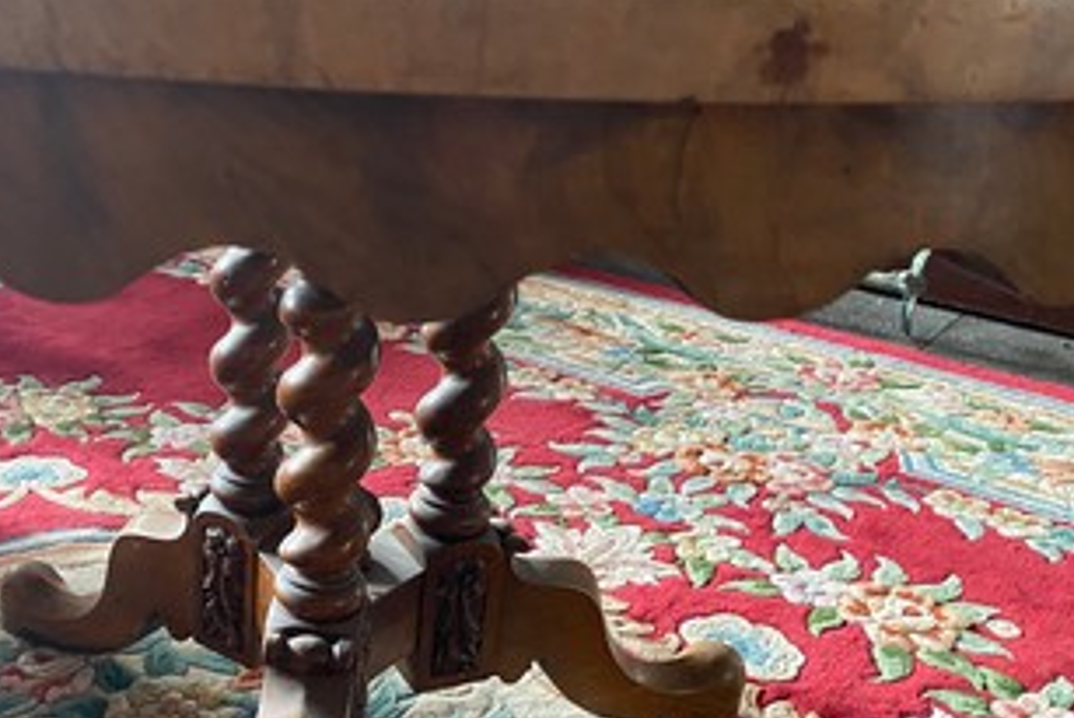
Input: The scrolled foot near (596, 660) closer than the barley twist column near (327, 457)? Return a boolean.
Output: False
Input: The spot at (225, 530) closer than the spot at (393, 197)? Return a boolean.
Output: False
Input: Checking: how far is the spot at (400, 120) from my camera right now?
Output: It's roughly 4.2 ft from the lens.
